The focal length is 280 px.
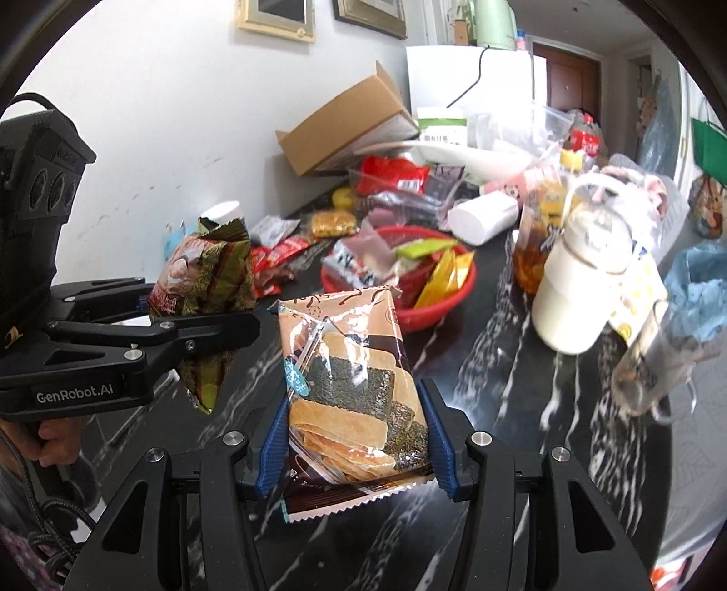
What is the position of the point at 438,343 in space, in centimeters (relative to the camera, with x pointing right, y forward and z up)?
(8.9, 30.1, -3.6)

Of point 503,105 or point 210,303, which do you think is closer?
point 210,303

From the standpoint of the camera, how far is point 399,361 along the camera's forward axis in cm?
11.0

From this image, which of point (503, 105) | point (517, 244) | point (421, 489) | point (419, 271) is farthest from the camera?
point (503, 105)

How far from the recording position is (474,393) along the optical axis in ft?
0.82

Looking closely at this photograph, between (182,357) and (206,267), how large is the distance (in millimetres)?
39

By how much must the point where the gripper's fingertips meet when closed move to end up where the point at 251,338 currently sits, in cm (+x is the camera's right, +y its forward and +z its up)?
(-5.4, 0.3, 2.2)

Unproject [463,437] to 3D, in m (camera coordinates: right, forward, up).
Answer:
(0.033, 0.078, -0.040)

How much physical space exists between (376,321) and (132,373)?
0.324 ft

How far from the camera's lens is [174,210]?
37.3cm

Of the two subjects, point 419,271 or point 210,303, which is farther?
point 419,271

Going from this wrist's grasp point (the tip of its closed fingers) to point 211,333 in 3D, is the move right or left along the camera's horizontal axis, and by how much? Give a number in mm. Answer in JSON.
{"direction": "left", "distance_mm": 65}

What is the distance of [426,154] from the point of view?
1.869 feet

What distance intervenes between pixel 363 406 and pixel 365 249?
0.26m

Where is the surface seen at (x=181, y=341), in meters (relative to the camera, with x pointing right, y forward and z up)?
(-0.072, 0.098, -0.013)

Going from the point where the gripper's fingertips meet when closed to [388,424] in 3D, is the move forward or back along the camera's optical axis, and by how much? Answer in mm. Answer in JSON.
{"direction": "back", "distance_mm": 33}

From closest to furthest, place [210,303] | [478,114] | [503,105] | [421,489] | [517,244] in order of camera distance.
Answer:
1. [210,303]
2. [421,489]
3. [517,244]
4. [503,105]
5. [478,114]

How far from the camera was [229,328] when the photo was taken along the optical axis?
12.0 cm

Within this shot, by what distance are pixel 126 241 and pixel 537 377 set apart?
58.1 centimetres

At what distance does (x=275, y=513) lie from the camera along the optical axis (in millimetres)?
183

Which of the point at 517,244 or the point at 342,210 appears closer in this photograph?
the point at 517,244

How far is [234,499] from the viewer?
5.2 cm

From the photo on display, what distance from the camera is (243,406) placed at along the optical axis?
26.5cm

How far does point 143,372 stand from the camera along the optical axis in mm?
71

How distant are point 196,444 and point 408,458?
0.25 metres

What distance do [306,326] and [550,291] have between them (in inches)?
10.15

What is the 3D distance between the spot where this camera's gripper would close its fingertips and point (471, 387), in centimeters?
17.3
